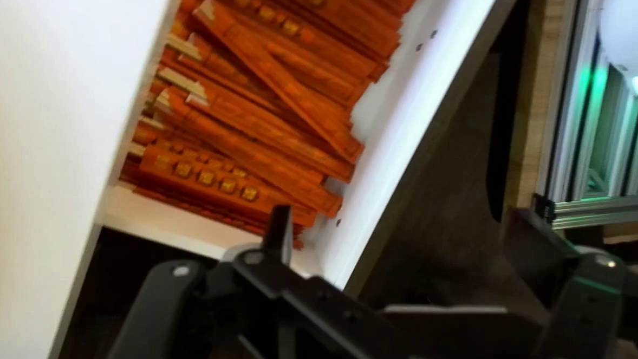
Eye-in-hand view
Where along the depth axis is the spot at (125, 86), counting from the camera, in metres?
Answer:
0.271 metres.
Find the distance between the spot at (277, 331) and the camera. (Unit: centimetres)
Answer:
9.9 centimetres.
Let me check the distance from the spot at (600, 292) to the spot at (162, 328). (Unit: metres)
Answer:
0.100 metres.
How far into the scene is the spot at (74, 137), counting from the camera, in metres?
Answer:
0.276 metres.
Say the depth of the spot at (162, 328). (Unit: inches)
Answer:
3.4 inches.
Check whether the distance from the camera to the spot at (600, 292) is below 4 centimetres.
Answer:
No.
